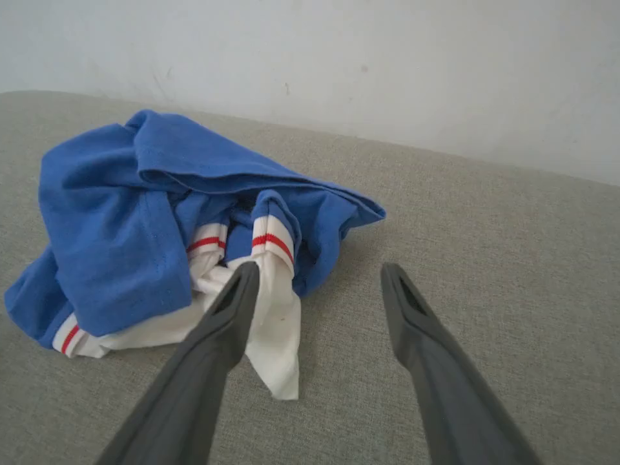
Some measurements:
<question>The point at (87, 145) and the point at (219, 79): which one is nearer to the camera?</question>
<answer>the point at (87, 145)</answer>
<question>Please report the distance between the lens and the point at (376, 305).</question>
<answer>23.6 centimeters</answer>
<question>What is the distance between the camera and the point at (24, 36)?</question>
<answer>62.8 centimeters</answer>
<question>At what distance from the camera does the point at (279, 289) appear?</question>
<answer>19.2 centimeters</answer>
